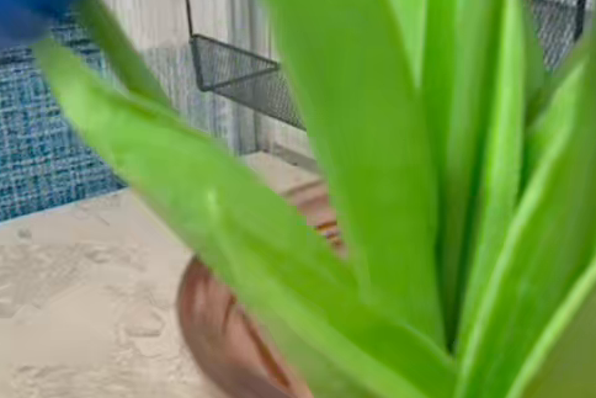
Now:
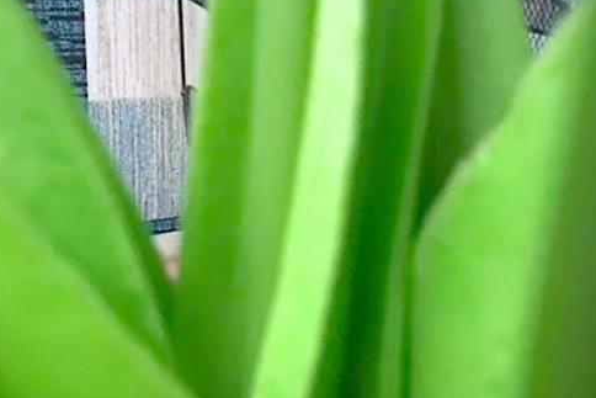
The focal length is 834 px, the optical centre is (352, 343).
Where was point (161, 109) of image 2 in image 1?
[166, 56]
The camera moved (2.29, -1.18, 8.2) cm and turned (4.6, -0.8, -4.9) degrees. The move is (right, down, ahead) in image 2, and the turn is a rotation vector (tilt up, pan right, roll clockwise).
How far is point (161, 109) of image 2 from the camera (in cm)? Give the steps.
Match in image 1: (166, 56)
Lens distortion: small, but non-square pixels can throw off triangulation
Estimated depth ≈ 77.6 cm
